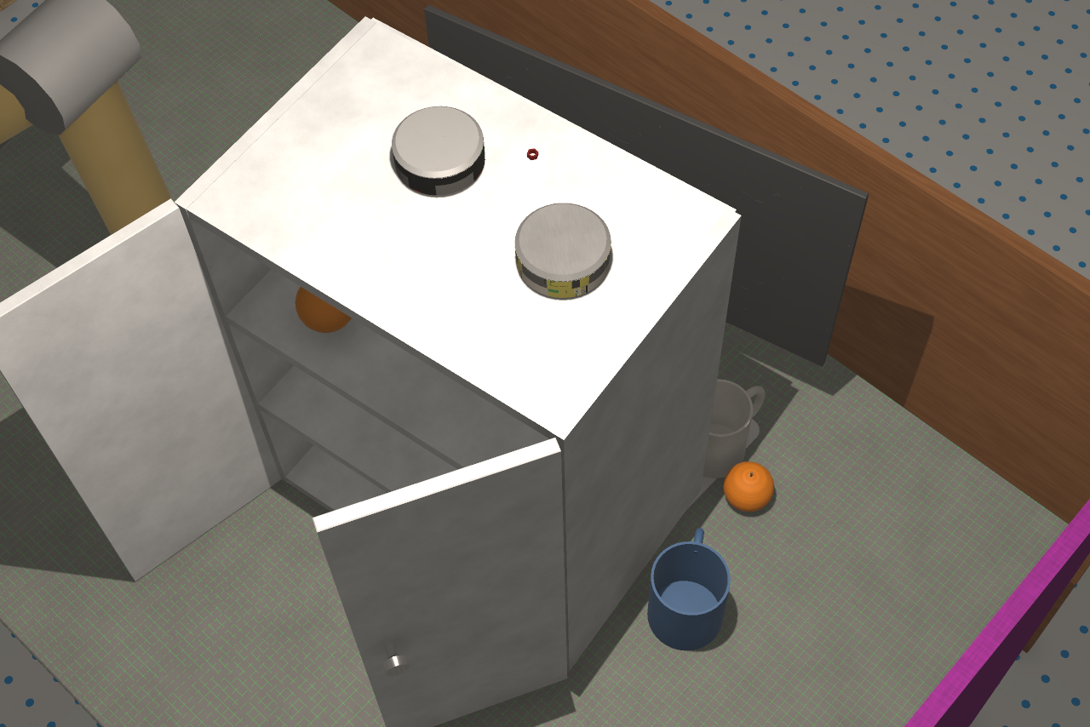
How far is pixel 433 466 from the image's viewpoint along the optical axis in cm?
166.5

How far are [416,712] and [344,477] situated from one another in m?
0.336

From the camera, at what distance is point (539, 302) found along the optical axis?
1.339 metres

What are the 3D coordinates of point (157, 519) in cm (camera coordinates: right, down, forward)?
(-44.8, 18.1, 175.0)

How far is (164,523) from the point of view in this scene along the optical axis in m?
1.767

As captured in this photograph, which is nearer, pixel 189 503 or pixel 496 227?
pixel 496 227

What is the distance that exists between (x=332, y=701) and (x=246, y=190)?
0.637 m

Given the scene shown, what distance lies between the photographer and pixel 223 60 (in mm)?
2247

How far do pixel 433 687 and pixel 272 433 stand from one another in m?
0.371

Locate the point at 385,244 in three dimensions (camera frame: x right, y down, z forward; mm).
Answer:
(-145, -108, 1375)

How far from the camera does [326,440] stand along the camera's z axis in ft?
5.530

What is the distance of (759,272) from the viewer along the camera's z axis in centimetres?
172.7

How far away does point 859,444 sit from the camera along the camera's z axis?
6.202 feet

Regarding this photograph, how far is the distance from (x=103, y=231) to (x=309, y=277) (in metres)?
0.838

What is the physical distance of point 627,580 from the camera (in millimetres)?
1762

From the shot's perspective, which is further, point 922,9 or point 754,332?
point 922,9

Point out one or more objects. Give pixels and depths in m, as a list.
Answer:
- can (438, 151): 1.386 m

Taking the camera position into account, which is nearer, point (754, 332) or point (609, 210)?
point (609, 210)
